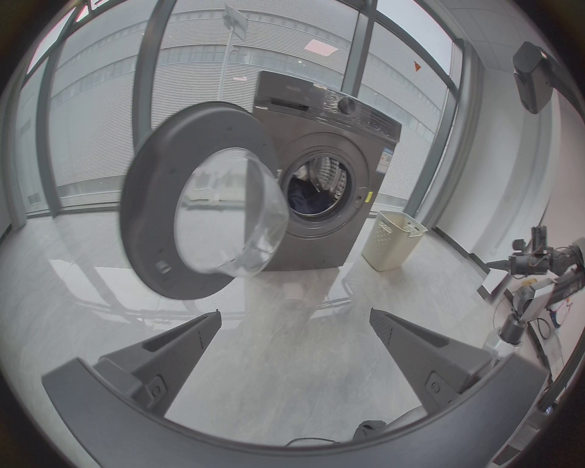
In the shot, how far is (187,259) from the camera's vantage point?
0.255m

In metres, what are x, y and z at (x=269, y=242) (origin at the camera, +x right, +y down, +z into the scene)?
(-0.056, 0.024, 0.390)

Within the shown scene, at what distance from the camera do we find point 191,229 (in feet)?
0.788

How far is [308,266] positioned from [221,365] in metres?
0.623

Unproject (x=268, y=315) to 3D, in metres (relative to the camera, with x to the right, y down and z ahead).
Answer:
(-0.098, 0.350, 0.625)

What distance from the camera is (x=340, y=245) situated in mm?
821

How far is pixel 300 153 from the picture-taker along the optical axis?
505mm

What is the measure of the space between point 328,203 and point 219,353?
866 mm

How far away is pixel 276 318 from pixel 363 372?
0.428 metres

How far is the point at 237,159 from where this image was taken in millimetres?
281

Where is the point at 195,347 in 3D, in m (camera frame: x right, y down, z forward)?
(-0.051, 0.061, 0.064)

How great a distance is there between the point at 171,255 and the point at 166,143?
0.171m

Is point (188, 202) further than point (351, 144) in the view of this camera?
No

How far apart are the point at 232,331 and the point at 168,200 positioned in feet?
1.812

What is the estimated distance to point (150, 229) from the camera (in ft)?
0.575

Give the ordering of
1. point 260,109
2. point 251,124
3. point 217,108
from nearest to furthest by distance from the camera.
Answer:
point 217,108 → point 251,124 → point 260,109

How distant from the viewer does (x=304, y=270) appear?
882 millimetres

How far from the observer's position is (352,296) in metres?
0.784

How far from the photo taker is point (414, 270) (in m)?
1.073

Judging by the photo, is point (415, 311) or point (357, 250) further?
point (357, 250)

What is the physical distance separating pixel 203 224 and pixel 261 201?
0.464ft

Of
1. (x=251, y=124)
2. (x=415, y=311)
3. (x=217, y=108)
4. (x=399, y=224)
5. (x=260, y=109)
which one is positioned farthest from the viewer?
(x=399, y=224)

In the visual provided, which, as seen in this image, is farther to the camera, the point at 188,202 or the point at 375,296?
the point at 375,296
